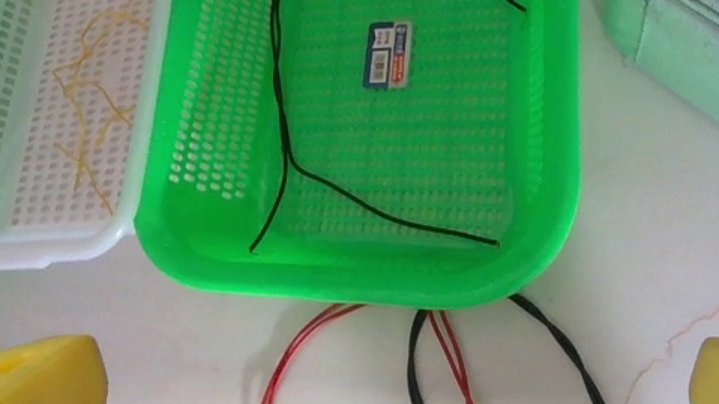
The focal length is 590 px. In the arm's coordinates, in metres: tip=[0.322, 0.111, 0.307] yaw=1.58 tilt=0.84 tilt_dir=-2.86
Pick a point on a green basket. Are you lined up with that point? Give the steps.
Green basket: at (469, 149)
Spot straight below the gripper: (531, 362)
Gap right in the image ≈ -0.033 m
Gap up in the image ≈ 0.138 m
Image right, in the arm's axes = (cos(yaw), sin(yaw)) = (cos(1.58), sin(1.58)) = (-0.009, 1.000)
Image up, in the arm's axes = (-sin(yaw), cos(yaw)) = (-1.000, -0.009)
Move = gap right * image right + gap up * image up = -0.033 * (-0.009, 1.000) + 0.138 * (-1.000, -0.009) = (-0.138, -0.034) m
New position = tip + move = (0.322, 0.111) + (-0.138, -0.034) = (0.184, 0.077) m
Distance to move = sqrt((-0.138)^2 + (-0.034)^2) = 0.142 m
Lined up (within 0.02 m)? 0.142 >= 0.02, so no
